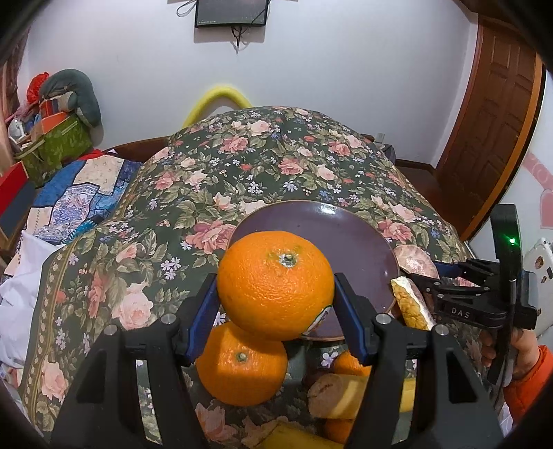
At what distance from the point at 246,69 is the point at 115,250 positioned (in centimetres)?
126.5

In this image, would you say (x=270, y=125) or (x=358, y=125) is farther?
(x=358, y=125)

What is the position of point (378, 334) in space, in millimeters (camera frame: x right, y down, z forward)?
(39, 43, 66)

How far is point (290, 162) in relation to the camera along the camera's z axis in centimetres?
40.1

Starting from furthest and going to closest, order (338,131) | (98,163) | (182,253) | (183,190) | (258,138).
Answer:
(98,163) > (338,131) > (258,138) > (183,190) > (182,253)

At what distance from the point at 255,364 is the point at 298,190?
0.277 metres

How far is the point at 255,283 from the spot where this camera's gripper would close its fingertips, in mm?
42

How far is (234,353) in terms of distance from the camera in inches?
4.48

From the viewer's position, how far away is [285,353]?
13.0 cm

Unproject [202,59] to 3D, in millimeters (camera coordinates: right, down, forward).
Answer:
(-441, -960, 915)

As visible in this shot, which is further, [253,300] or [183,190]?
[183,190]

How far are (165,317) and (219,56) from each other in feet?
4.463

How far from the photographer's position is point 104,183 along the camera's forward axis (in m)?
0.561

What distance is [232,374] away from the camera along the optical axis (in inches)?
4.11

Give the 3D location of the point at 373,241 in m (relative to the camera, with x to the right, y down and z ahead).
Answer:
(0.122, 0.024, 0.250)

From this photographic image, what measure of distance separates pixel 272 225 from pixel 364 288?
13.3cm

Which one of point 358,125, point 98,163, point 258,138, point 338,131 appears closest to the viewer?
point 258,138

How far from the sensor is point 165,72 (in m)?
0.903

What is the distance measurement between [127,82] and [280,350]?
5.003ft

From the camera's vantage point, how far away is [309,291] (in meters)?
0.091

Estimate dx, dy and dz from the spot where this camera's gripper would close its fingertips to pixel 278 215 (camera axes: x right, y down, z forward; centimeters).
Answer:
(0.1, -4.4, 14.4)

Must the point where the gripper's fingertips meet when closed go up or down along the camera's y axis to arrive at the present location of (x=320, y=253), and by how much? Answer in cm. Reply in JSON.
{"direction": "up", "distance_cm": 1.9}

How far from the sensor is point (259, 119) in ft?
1.581

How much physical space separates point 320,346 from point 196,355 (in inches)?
5.44

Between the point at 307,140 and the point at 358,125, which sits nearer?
the point at 307,140

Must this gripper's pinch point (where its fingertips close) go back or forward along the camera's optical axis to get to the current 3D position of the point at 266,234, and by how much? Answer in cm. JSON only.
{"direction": "back", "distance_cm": 1.9}

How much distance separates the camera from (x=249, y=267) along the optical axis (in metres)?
0.094
